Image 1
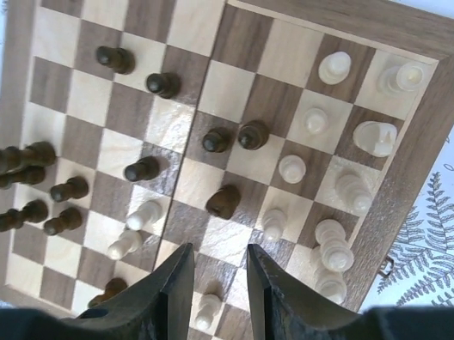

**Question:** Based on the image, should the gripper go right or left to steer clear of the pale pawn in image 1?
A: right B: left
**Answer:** A

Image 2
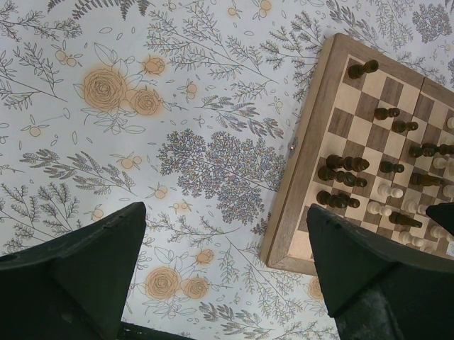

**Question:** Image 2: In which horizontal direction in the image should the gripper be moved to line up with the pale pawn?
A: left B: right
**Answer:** B

